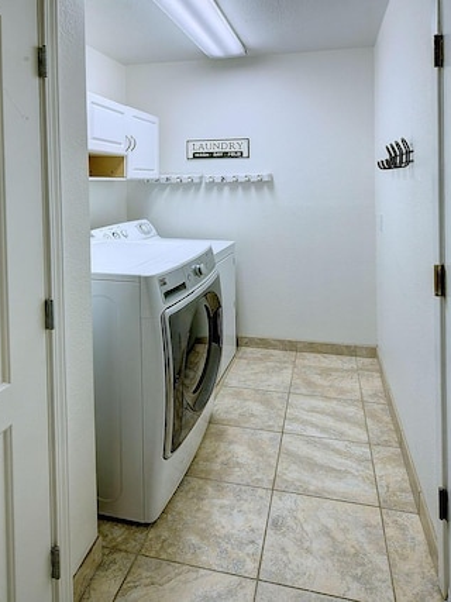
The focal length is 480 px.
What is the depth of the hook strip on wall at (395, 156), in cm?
236.3
